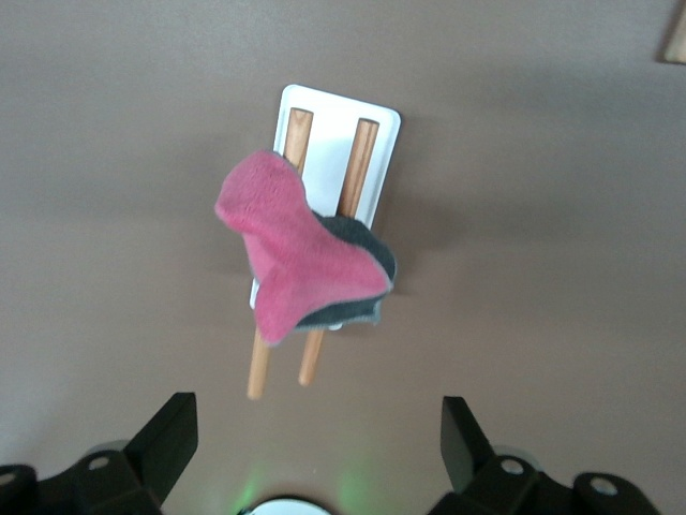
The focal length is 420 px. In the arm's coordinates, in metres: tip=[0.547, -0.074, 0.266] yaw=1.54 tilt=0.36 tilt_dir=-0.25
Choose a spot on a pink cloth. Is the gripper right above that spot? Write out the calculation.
Pink cloth: at (306, 268)
Spot straight below the gripper: (344, 281)
Gap right in the picture ≈ -0.024 m
Gap up in the picture ≈ 0.012 m
Picture right, in the arm's axes = (cos(yaw), sin(yaw)) = (cos(1.54), sin(1.54)) = (0.031, 1.000)
Picture up, in the arm's axes = (-sin(yaw), cos(yaw)) = (-1.000, 0.031)
Move = gap right × picture right + gap up × picture up = -0.024 × (0.031, 1.000) + 0.012 × (-1.000, 0.031) = (-0.013, -0.024) m
Target = tip + move = (0.547, -0.074) + (-0.013, -0.024) = (0.534, -0.098) m
Length of the move = √((-0.013)² + (-0.024)²) = 0.027 m
Lined up (within 0.02 m)? 0.027 ≥ 0.02, so no
